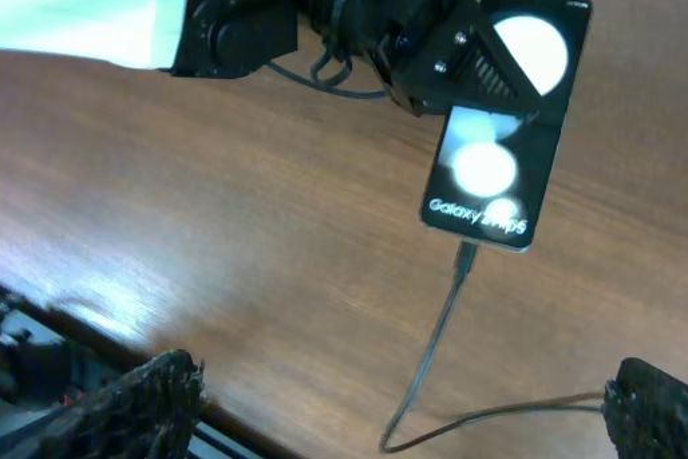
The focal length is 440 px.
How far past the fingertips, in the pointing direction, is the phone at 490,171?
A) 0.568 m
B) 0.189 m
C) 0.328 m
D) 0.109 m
B
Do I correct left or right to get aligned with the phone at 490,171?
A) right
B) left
A
